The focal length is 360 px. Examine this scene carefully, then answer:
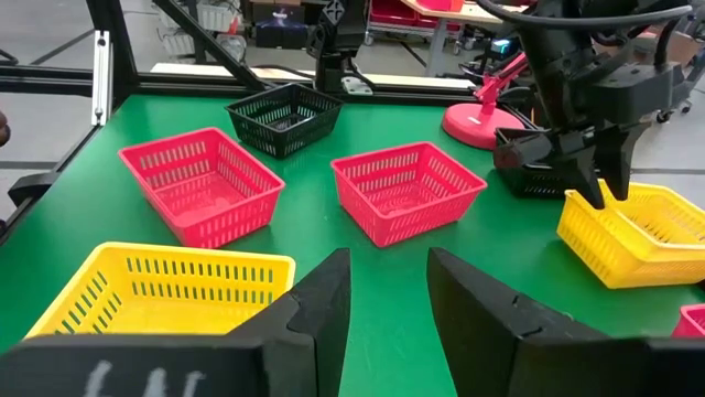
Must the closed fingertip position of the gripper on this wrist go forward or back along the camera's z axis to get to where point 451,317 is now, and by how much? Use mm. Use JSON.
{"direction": "back", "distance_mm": 24}

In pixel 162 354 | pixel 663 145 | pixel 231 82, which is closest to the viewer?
pixel 162 354

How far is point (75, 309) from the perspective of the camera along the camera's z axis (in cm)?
23.9

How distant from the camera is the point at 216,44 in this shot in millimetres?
587

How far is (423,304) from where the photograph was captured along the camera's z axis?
13.14 inches

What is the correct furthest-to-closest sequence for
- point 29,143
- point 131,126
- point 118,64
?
1. point 29,143
2. point 118,64
3. point 131,126

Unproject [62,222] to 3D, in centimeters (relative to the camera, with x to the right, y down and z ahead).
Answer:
(-29.3, 2.2, 35.6)

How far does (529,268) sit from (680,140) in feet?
11.23

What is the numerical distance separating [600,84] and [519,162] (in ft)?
0.30

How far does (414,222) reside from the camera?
1.248 feet

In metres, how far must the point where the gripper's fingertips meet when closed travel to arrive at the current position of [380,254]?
0.27

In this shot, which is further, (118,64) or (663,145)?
(663,145)

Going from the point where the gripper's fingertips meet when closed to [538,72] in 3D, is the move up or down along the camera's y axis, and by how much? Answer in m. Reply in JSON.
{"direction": "up", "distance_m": 0.142}

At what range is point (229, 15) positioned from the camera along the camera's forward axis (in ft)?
7.53

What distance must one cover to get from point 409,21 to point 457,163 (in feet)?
11.86

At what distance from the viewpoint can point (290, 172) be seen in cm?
47.5

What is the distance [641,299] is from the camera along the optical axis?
37.0 centimetres

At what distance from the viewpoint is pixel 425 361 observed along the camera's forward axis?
29.0 cm

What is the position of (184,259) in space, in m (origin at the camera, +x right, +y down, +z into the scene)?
(-0.132, 0.047, 0.278)

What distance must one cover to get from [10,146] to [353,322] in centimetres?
230.6

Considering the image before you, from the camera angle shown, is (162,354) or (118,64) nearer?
(162,354)

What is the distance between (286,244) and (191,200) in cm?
13.0

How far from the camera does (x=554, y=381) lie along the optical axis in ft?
0.16

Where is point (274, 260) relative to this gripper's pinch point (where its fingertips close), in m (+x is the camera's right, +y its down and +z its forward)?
(-0.072, 0.029, 0.172)

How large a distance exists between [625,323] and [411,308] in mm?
212

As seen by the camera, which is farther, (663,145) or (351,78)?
(663,145)

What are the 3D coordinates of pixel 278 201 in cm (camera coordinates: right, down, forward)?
(-9.0, 0.1, 42.7)
